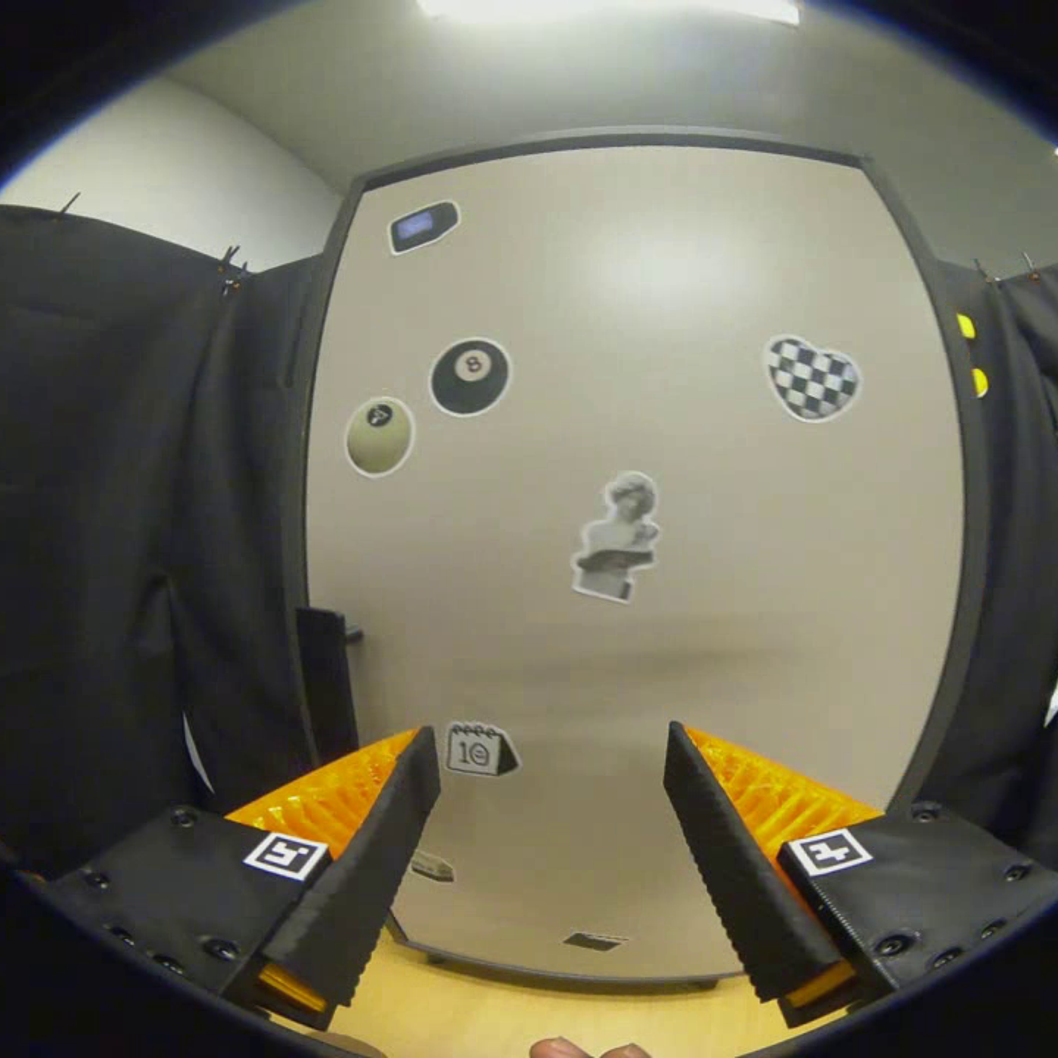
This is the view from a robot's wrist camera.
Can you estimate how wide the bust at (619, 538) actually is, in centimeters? 3.4 cm
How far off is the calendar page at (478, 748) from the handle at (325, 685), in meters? 0.092 m
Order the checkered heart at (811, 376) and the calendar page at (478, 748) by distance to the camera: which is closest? the checkered heart
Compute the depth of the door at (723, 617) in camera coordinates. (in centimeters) 20.5 cm
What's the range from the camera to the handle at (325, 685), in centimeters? 21.3 cm
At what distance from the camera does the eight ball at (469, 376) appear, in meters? 0.229 m
